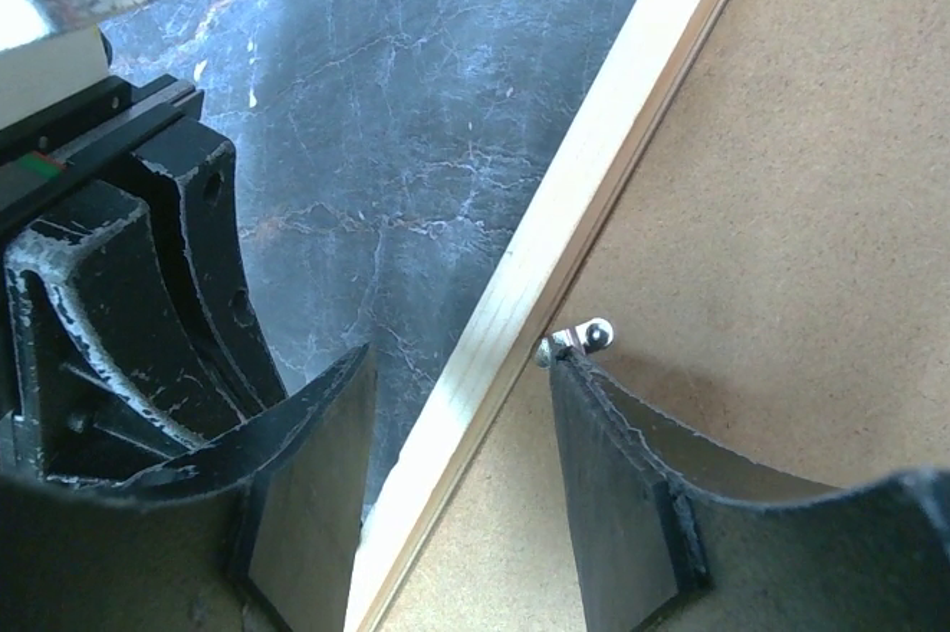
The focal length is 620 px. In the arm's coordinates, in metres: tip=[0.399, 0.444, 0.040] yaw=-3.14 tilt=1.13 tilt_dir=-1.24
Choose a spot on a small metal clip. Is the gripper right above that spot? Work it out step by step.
Small metal clip: pixel (578, 336)
Going straight down, the gripper lands at: (489, 360)
Offset right in the image ≈ 0.021 m
Offset up in the image ≈ 0.005 m
Image right, in the arm's axes = (cos(yaw), sin(yaw)) = (cos(-3.14), sin(-3.14)) = (-1.000, -0.002)
Image up, in the arm's axes = (-sin(yaw), cos(yaw)) = (0.002, -1.000)
Move = offset right · image right + offset up · image up = 0.021 · (-1.000, -0.002) + 0.005 · (0.002, -1.000) = (-0.021, -0.005) m
New position = tip + move = (0.399, 0.444) + (-0.021, -0.005) = (0.378, 0.439) m
Length of the move = √((-0.021)² + (-0.005)²) = 0.022 m
Lined up (within 0.02 m)? 0.022 ≥ 0.02, so no
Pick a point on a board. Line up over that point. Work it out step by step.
Board: pixel (841, 230)
Going straight down, the gripper lands at: (489, 360)
Offset right in the image ≈ 0.079 m
Offset up in the image ≈ 0.026 m
Image right, in the arm's axes = (cos(yaw), sin(yaw)) = (cos(-3.14), sin(-3.14)) = (-1.000, -0.002)
Image up, in the arm's axes = (-sin(yaw), cos(yaw)) = (0.002, -1.000)
Move = offset right · image right + offset up · image up = 0.079 · (-1.000, -0.002) + 0.026 · (0.002, -1.000) = (-0.079, -0.026) m
New position = tip + move = (0.399, 0.444) + (-0.079, -0.026) = (0.320, 0.418) m
Length of the move = √((-0.079)² + (-0.026)²) = 0.083 m
Lined up to begin with (within 0.02 m)? 0.083 ≥ 0.02, so no
